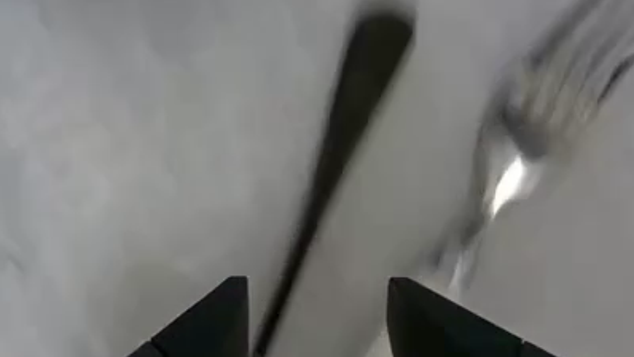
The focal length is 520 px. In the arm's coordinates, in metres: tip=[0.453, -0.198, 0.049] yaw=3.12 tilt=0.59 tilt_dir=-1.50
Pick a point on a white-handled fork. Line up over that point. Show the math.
White-handled fork: at (547, 94)
Spot straight below the gripper: (313, 312)
Error right in the image ≈ 0.082 m
Error up in the image ≈ 0.074 m
Image right, in the arm's axes = (cos(yaw), sin(yaw)) = (cos(3.12), sin(3.12)) = (-1.000, 0.022)
Image up, in the arm's axes = (-sin(yaw), cos(yaw)) = (-0.022, -1.000)
Move = error right * image right + error up * image up = 0.082 * (-1.000, 0.022) + 0.074 * (-0.022, -1.000) = (-0.084, -0.072) m
New position = tip + move = (0.453, -0.198) + (-0.084, -0.072) = (0.369, -0.270) m
Length of the move = sqrt((-0.084)^2 + (-0.072)^2) = 0.111 m
Lined up before the move (within 0.02 m)? 0.111 >= 0.02, so no
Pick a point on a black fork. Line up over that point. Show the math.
Black fork: at (338, 126)
Spot straight below the gripper: (313, 312)
Error right in the image ≈ 0.010 m
Error up in the image ≈ 0.062 m
Image right, in the arm's axes = (cos(yaw), sin(yaw)) = (cos(3.12), sin(3.12)) = (-1.000, 0.022)
Image up, in the arm's axes = (-sin(yaw), cos(yaw)) = (-0.022, -1.000)
Move = error right * image right + error up * image up = 0.010 * (-1.000, 0.022) + 0.062 * (-0.022, -1.000) = (-0.011, -0.062) m
New position = tip + move = (0.453, -0.198) + (-0.011, -0.062) = (0.442, -0.260) m
Length of the move = sqrt((-0.011)^2 + (-0.062)^2) = 0.063 m
Lined up before the move (within 0.02 m)? 0.063 >= 0.02, so no
